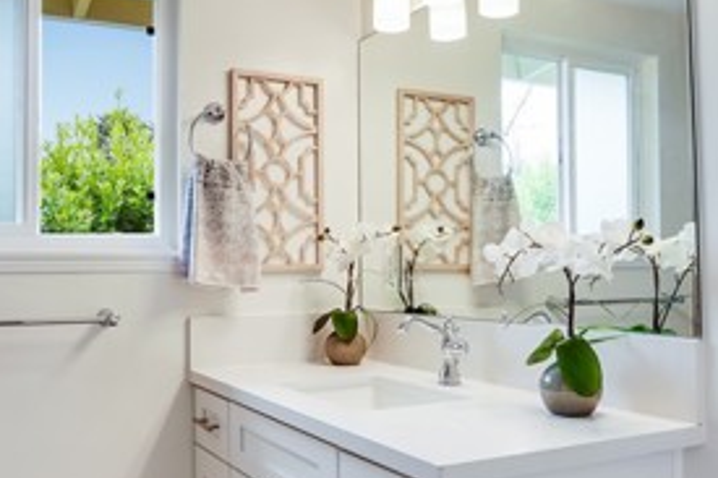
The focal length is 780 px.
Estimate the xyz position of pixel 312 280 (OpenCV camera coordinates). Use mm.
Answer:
(-143, 132, 2410)

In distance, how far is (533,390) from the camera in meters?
1.79

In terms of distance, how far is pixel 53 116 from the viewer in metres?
2.21

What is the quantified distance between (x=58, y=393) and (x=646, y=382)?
1476mm

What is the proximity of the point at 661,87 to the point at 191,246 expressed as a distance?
126 centimetres

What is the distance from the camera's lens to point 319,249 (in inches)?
94.9

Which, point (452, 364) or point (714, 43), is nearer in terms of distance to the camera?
point (714, 43)

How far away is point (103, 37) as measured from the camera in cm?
229

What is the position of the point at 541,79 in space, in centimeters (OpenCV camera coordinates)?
(42, -36, 182)

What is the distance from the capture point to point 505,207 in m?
1.95

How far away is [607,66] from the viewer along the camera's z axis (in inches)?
65.2

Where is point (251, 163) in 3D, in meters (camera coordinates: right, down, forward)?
(-0.31, -0.22, 2.32)

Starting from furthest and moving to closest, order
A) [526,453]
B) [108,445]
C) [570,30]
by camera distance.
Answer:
1. [108,445]
2. [570,30]
3. [526,453]

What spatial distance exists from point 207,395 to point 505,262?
901 millimetres

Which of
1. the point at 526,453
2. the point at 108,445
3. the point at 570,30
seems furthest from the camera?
the point at 108,445

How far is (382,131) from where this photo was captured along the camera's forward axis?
2.37m

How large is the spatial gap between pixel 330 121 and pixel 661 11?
3.75 feet

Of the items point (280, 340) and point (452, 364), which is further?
point (280, 340)

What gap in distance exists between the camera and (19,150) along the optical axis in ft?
7.06

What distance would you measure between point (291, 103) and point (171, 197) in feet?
1.50

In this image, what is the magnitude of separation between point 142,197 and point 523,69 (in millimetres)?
1145

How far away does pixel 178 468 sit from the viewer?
221cm
